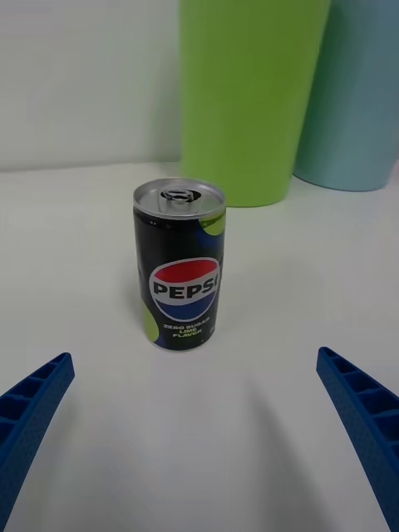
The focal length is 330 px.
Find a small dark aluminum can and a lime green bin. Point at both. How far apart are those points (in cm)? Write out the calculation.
Small dark aluminum can: at (179, 263), depth ~ 17.9 cm
Lime green bin: at (249, 91), depth ~ 32.3 cm
Offset across the image ~ 18.5 cm
Depth offset = 32.3 - 17.9 = 14.4 cm
Distance = sqrt(offset across the image**2 + depth offset**2) = sqrt(18.5**2 + 14.4**2) = 23.4 cm
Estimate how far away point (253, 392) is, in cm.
19.4
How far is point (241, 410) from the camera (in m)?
0.185
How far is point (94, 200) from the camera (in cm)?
40.8
